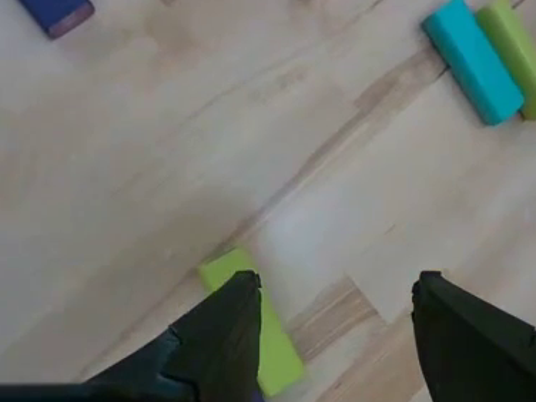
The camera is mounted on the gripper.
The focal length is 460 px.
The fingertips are 14 centimeters off the table.
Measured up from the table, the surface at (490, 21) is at 2 centimeters.
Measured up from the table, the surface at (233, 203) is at 0 centimeters.
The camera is 24 centimeters above the table.
